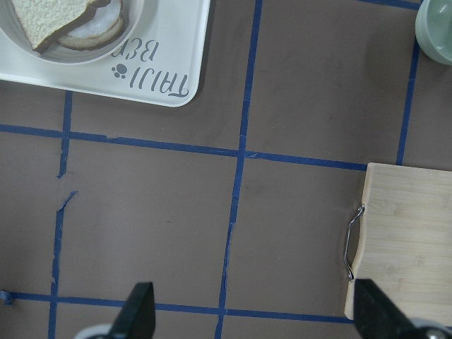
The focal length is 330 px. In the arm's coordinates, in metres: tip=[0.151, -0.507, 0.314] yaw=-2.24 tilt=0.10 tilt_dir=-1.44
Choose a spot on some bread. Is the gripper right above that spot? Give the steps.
Bread: pixel (46, 20)
Spot straight below the gripper: (220, 201)
Gap right in the image ≈ -0.214 m
Gap up in the image ≈ 0.239 m
Image right, in the arm's axes = (cos(yaw), sin(yaw)) = (cos(-2.24), sin(-2.24)) = (-0.620, -0.784)
Image up, in the arm's axes = (-sin(yaw), cos(yaw)) = (0.784, -0.620)
Move = gap right · image right + gap up · image up = -0.214 · (-0.620, -0.784) + 0.239 · (0.784, -0.620) = (0.320, 0.020) m
Goal = tip + move = (0.151, -0.507) + (0.320, 0.020) = (0.471, -0.487) m
Distance to move = √(0.320² + 0.020²) = 0.321 m
Lined up (within 0.02 m)? 0.321 ≥ 0.02, so no
